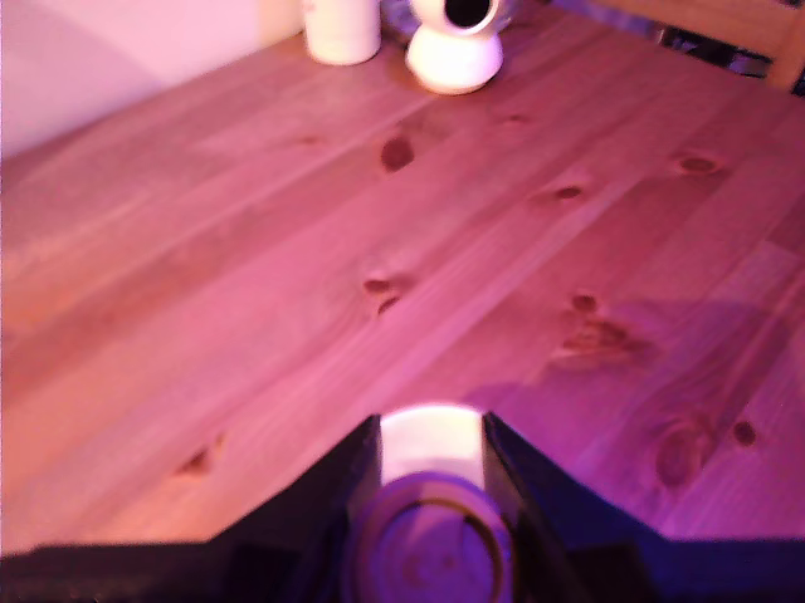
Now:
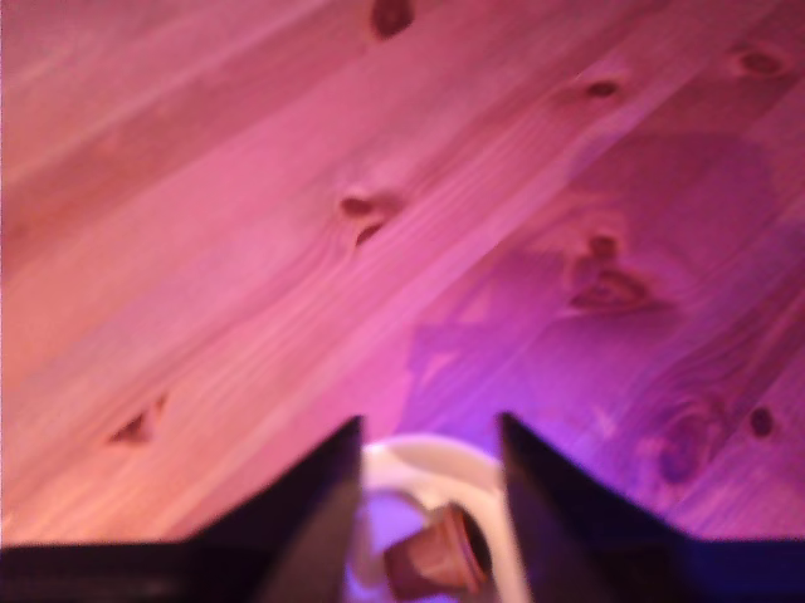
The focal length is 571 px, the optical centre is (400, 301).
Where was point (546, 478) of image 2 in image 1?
on the gripper
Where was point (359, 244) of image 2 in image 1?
[380, 312]
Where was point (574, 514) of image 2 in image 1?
on the gripper
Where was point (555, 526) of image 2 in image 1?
on the gripper
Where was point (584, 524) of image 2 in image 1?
on the gripper
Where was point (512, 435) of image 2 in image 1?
on the gripper
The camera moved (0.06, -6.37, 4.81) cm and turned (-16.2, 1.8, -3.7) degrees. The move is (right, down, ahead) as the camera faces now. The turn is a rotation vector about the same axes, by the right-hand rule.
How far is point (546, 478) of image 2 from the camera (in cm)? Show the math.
Same point in image 1: it moves with the camera, so can't triangulate
Depth: about 9.8 cm
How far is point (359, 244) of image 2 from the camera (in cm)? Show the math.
Same point in image 1: (380, 312)
Lens distortion: small
With the camera's turn undone = (380, 312) rotated by (16.2, -1.8, 3.7) degrees = (366, 145)
Parallax in y = 145 - 244 = -99 px
Pixels from centre = 145 - 301 = -156 px
Depth = (focal length * move down - pixels from centre * move ahead) / parallax = (571 * (-6.37) - (-156) * 4.81) / (-99) = (-3637.27 - (-750.36)) / (-99) = -2886.91 / (-99) = 29.2 cm
